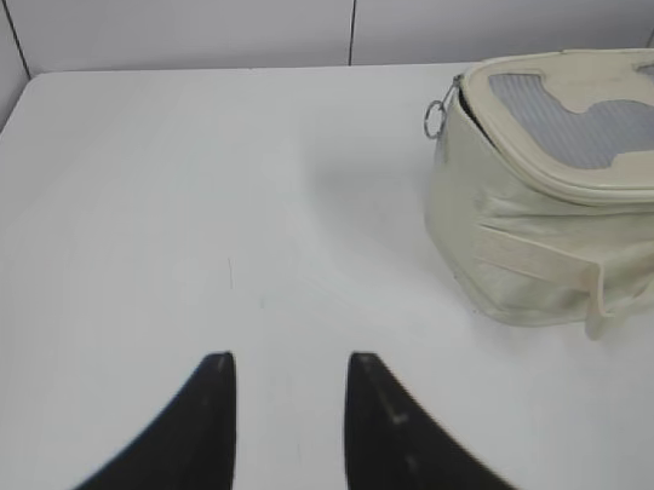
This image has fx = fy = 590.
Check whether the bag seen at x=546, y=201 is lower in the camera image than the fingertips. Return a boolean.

False.

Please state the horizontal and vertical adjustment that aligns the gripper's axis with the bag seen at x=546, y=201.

Right 16.4 cm, down 4.1 cm.

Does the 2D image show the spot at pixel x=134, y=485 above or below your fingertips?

Below.

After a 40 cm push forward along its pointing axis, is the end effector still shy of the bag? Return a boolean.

False

